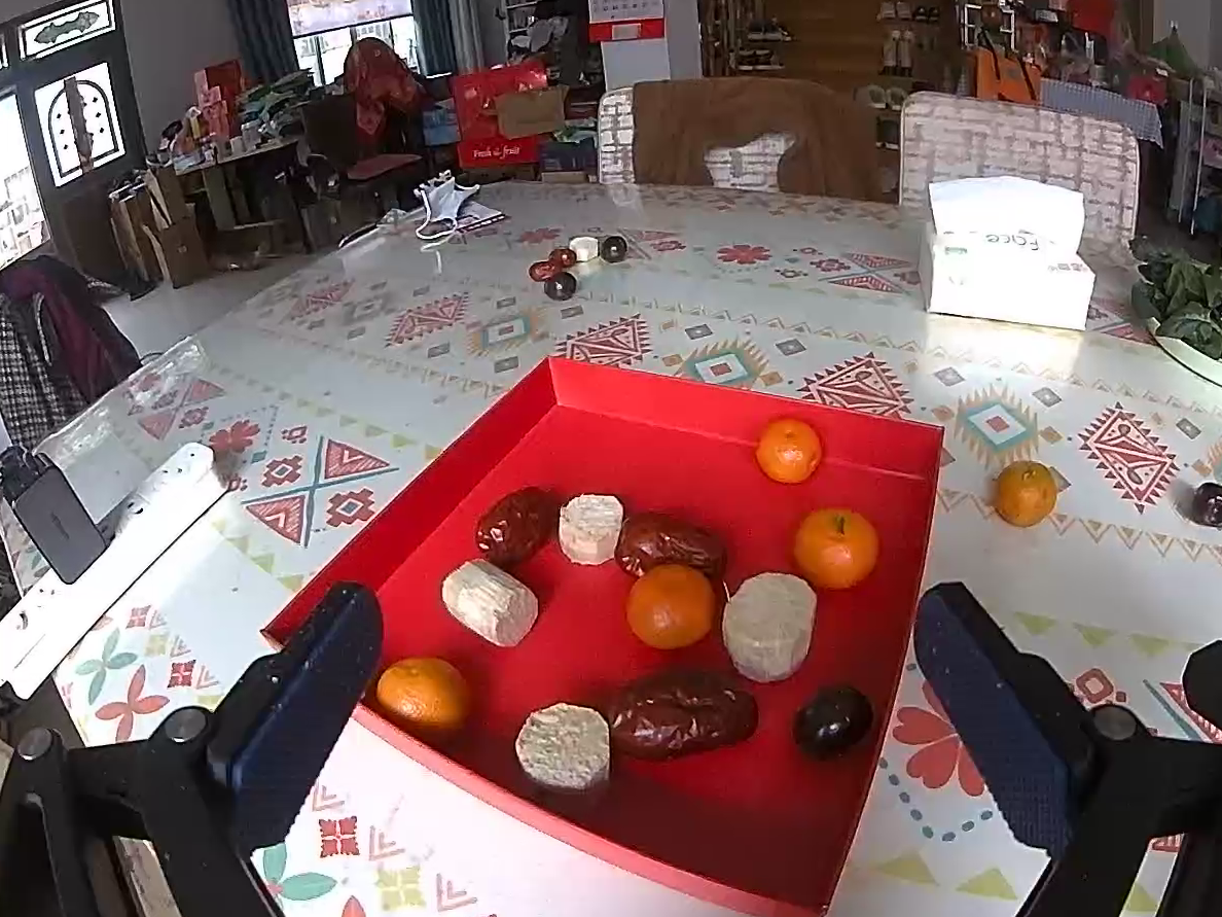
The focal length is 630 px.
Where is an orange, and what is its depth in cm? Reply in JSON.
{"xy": [838, 545], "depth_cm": 24.2}
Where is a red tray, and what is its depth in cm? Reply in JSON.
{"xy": [753, 824], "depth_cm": 17.4}
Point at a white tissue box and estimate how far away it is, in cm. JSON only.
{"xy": [999, 276], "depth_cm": 42.0}
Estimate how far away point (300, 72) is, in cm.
338.0
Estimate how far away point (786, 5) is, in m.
3.339
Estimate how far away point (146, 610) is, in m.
0.262
